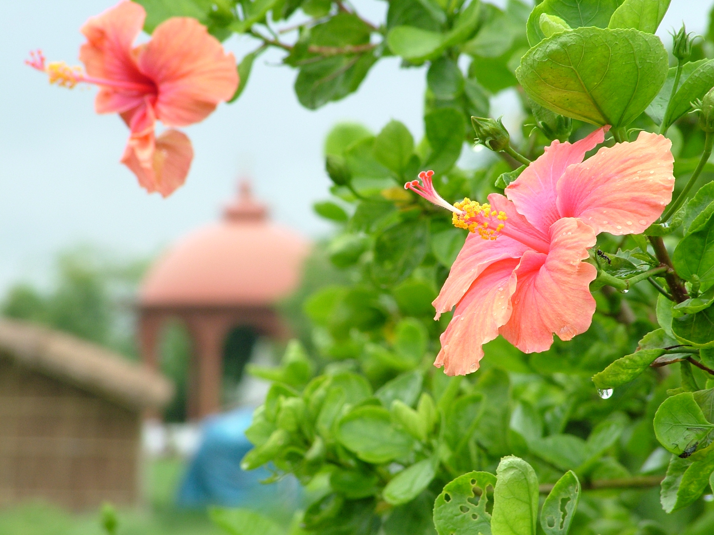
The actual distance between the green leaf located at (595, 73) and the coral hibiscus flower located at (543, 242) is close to 7 centimetres.
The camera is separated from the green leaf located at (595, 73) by 48 centimetres.
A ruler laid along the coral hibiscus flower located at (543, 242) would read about 13 centimetres.
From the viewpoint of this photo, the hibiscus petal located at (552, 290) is 48 centimetres away.
